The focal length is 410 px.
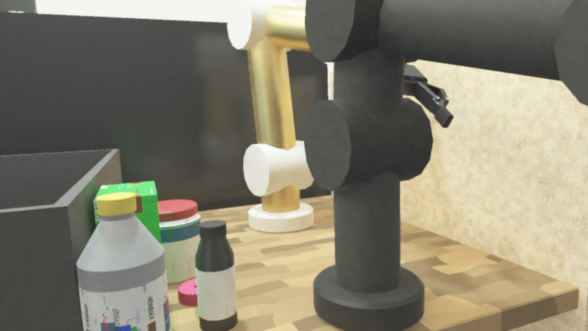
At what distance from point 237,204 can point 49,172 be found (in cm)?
44.9

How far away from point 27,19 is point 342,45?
31.92 inches

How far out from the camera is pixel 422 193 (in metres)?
0.791

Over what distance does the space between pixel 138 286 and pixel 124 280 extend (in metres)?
0.013

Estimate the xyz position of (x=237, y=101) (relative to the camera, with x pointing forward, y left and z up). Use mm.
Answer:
(1069, 149, 168)

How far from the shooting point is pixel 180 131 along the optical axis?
1.023m

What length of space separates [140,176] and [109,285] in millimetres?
723

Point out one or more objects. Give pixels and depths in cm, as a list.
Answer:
- bottle (123,272): 31.9 cm

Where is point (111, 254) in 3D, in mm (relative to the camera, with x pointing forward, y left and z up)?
(322, 144, -70)

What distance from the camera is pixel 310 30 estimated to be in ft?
1.470

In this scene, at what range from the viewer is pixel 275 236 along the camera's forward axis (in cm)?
78.5

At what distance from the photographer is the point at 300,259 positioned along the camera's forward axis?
2.162ft

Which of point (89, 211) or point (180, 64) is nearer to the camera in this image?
point (89, 211)

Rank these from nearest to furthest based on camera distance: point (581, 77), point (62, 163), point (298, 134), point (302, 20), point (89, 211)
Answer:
point (581, 77) < point (89, 211) < point (302, 20) < point (62, 163) < point (298, 134)

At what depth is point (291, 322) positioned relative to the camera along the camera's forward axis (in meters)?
0.462

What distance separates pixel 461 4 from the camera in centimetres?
33.3

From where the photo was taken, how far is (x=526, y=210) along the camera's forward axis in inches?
23.00

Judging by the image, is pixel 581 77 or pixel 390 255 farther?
pixel 390 255
